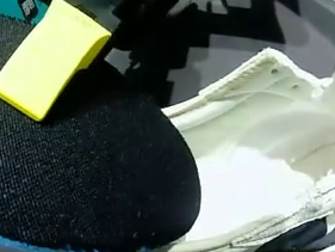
[request] Is the distance from the camera to the spot at (103,47) smaller than the distance from the camera to the spot at (135,9)? (Y/N)
[reply] Y
[request] What's the z-distance of the spot at (328,99) from the camera, in millimeters?
[reply] 116mm
[request] Give me the range from the camera to the spot at (97,161). Use millimeters.
[reply] 77mm
[request] The spot at (326,90) — depth, in millimeters?
[reply] 111mm
[request] Say the depth of the spot at (259,72). Use millimeters.
[reply] 107mm
[request] I'd like to know the distance between the spot at (97,161) and the spot at (328,99). Use millimeters.
[reply] 118mm
[request] What's the camera depth reading for the spot at (268,117), in millimeters?
[reply] 138mm
